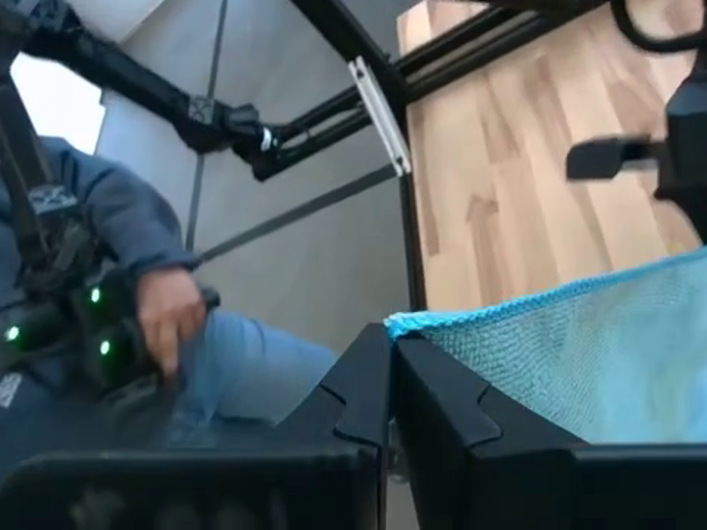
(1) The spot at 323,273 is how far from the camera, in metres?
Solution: 1.768 metres
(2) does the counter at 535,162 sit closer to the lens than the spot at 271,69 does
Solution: yep
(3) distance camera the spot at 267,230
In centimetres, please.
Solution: 206.6 centimetres
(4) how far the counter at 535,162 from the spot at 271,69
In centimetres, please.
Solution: 228.7 centimetres
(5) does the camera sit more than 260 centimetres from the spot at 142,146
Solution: yep
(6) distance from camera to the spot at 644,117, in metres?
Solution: 0.457 metres
